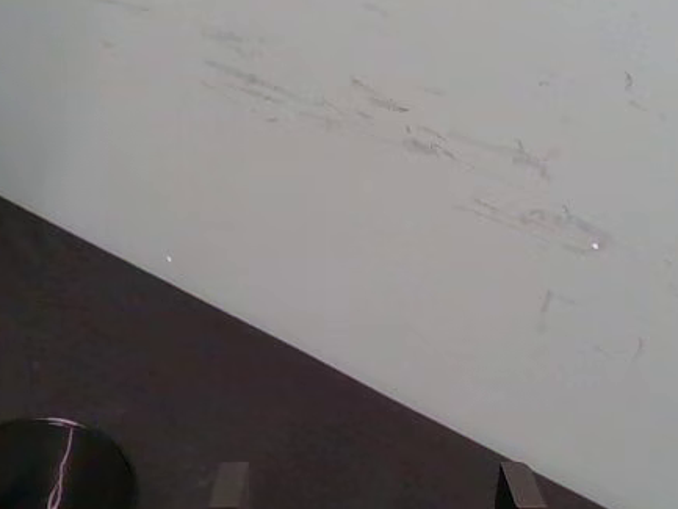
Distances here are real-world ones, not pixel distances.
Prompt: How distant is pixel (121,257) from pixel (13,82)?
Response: 14.8 cm

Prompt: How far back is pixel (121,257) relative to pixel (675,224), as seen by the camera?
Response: 14.1 cm

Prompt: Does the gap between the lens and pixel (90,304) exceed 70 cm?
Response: no

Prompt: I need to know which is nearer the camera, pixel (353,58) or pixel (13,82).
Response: pixel (353,58)

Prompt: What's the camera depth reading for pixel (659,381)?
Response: 35.9 cm

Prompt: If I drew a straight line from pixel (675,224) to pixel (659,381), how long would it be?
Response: 9.6 cm

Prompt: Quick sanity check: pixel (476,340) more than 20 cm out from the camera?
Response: yes

